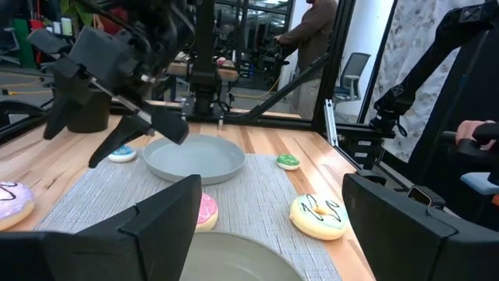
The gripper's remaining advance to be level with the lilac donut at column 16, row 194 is 17 cm.
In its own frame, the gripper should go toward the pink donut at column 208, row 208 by 7 cm to the left and 14 cm down.
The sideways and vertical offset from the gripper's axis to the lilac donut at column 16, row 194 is 30 cm to the left and 11 cm down.
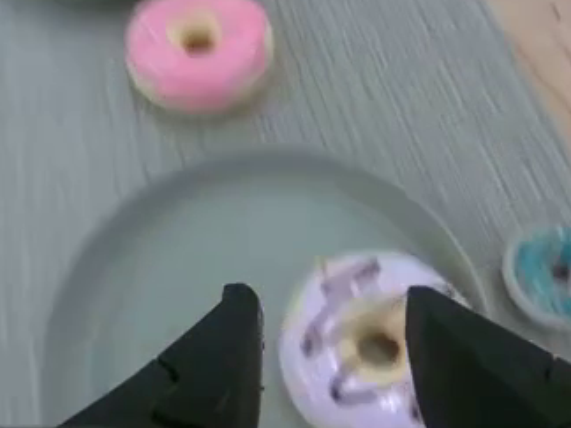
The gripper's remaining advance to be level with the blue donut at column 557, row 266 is 14 cm.
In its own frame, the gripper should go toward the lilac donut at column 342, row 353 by 1 cm to the right and 8 cm down.
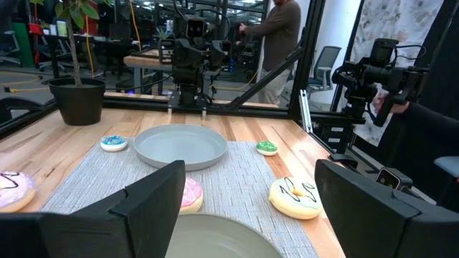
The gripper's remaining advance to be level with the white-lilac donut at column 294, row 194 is 21 cm.
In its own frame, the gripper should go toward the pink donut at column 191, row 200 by 6 cm to the left and 14 cm down.
